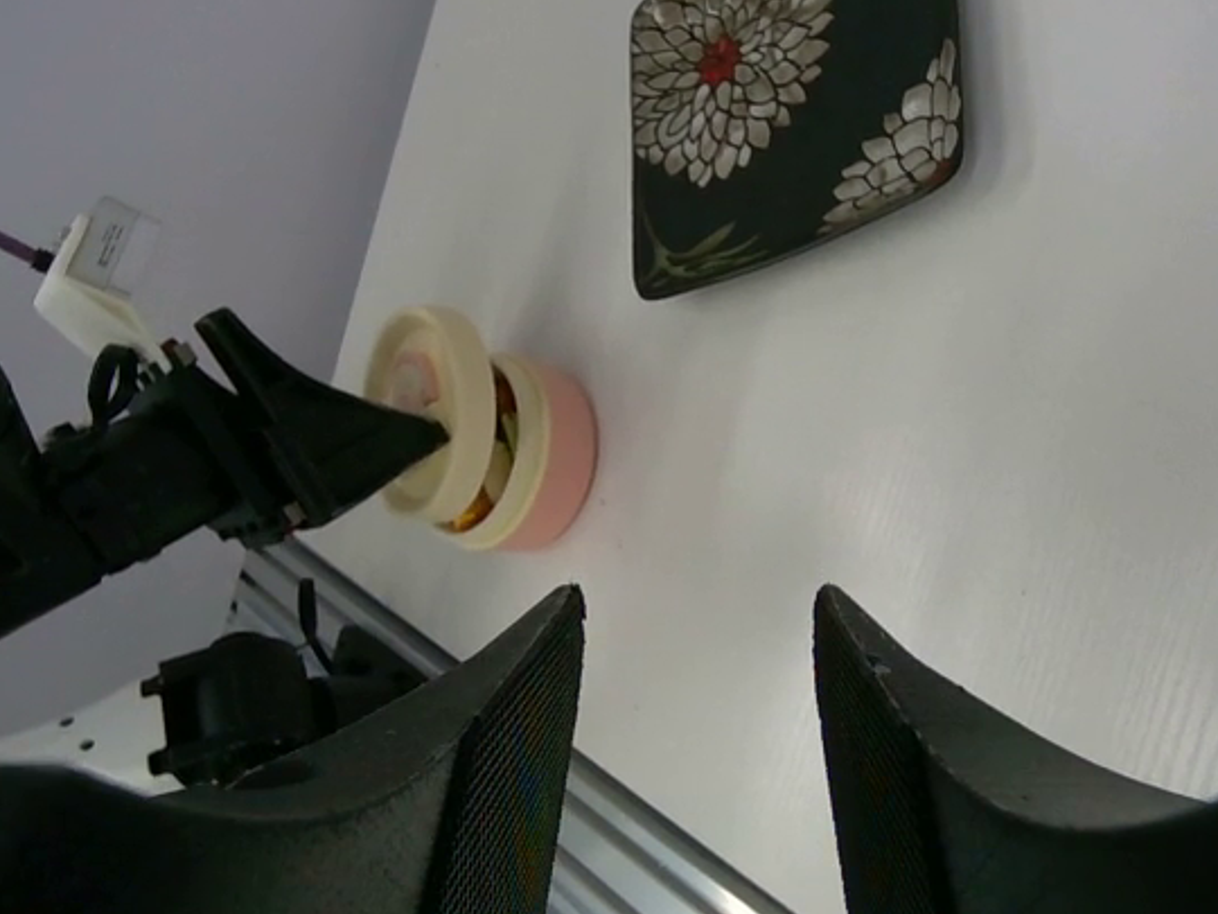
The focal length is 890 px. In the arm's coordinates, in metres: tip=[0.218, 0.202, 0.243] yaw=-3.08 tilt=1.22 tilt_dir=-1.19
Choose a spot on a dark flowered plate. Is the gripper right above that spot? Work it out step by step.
Dark flowered plate: pixel (797, 62)
Where the gripper would land: (1100, 645)
Error right in the picture ≈ -0.116 m
Error up in the picture ≈ 0.293 m
Picture right, in the arm's axes = (cos(yaw), sin(yaw)) = (cos(-3.08), sin(-3.08)) = (-0.998, -0.062)
Picture up, in the arm's axes = (-sin(yaw), cos(yaw)) = (0.062, -0.998)
Move = error right × picture right + error up × picture up = -0.116 × (-0.998, -0.062) + 0.293 × (0.062, -0.998) = (0.134, -0.285) m
Goal = tip + move = (0.218, 0.202) + (0.134, -0.285) = (0.352, -0.083) m
Distance to move = √(0.134² + (-0.285)²) = 0.315 m
Lined up (within 0.02 m)? 0.315 ≥ 0.02, so no
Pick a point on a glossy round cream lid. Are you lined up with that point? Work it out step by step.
Glossy round cream lid: pixel (427, 368)
Where the gripper would land: (1100, 645)
Error right in the picture ≈ -0.293 m
Error up in the picture ≈ 0.143 m
Picture right, in the arm's axes = (cos(yaw), sin(yaw)) = (cos(-3.08), sin(-3.08)) = (-0.998, -0.062)
Picture up, in the arm's axes = (-sin(yaw), cos(yaw)) = (0.062, -0.998)
Move = error right × picture right + error up × picture up = -0.293 × (-0.998, -0.062) + 0.143 × (0.062, -0.998) = (0.301, -0.125) m
Goal = tip + move = (0.218, 0.202) + (0.301, -0.125) = (0.519, 0.077) m
Distance to move = √(0.301² + (-0.125)²) = 0.326 m
Lined up (within 0.02 m)? 0.326 ≥ 0.02, so no
